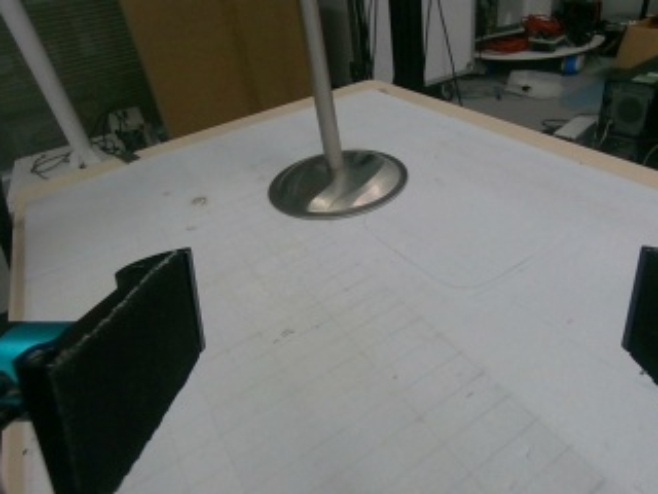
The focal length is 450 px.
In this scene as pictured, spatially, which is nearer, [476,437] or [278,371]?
[476,437]

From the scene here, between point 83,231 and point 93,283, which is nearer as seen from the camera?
point 93,283

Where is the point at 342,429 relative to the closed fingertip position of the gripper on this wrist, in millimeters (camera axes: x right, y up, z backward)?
(-10, -92, -130)

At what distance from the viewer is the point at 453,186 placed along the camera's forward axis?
43.6 centimetres

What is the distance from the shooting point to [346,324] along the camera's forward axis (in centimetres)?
30.6

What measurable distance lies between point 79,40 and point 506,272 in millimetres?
2647

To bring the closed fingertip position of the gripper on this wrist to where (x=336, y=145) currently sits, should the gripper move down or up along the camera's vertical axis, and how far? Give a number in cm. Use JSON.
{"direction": "up", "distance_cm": 10.9}

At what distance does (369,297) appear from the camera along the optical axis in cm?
32.4

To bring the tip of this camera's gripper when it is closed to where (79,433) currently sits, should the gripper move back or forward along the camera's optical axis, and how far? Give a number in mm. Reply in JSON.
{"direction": "back", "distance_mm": 54}

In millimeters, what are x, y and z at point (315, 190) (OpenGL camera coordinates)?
(-12, 57, -452)

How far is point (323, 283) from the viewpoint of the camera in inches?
13.63

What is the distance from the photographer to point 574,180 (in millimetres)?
409

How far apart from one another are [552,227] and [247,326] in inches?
10.01

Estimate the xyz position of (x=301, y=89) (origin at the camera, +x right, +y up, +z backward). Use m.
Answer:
(-0.123, 0.725, -2.072)

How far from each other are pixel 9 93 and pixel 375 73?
1899 millimetres

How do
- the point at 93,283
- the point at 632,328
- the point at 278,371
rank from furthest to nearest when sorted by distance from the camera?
the point at 93,283
the point at 278,371
the point at 632,328

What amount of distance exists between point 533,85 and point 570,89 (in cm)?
21.1

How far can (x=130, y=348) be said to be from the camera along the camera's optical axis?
2.66 inches

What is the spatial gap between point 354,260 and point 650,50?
272.0cm

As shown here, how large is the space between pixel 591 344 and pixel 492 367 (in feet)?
0.204

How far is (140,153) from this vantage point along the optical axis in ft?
2.124

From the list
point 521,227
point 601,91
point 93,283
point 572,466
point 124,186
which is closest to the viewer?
point 572,466

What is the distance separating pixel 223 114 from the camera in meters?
2.051

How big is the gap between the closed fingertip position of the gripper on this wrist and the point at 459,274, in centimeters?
23.0

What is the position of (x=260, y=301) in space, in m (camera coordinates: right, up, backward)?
(-0.051, -0.041, -0.341)

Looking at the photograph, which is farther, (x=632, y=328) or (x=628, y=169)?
(x=628, y=169)

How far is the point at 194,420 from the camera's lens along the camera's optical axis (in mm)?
263
